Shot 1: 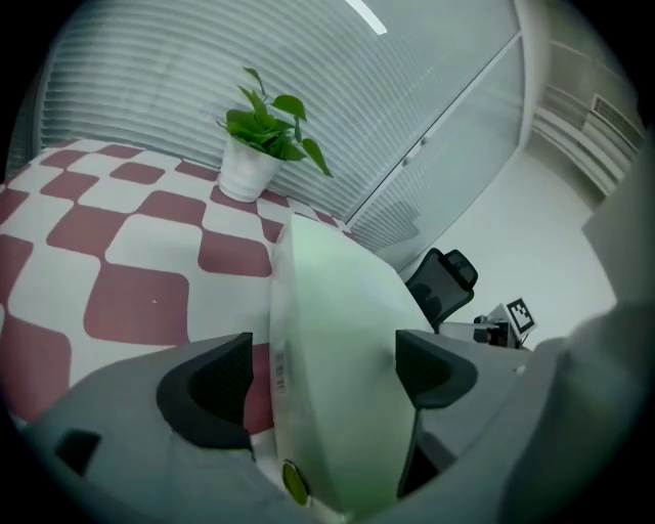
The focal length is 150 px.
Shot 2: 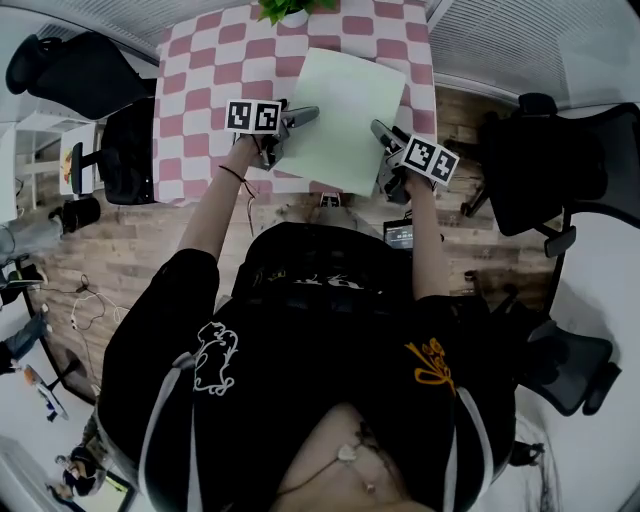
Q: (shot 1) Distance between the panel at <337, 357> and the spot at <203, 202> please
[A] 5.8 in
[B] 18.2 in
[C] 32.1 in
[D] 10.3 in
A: [D]
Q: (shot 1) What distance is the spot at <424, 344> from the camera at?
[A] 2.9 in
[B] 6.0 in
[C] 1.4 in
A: [A]
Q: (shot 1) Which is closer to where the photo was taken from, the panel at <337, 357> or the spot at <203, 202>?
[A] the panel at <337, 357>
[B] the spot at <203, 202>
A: [A]
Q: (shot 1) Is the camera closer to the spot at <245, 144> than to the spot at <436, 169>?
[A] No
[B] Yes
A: [B]
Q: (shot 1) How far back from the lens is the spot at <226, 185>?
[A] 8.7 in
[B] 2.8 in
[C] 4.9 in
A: [A]
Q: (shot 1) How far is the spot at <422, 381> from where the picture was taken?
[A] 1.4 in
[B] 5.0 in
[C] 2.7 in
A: [C]
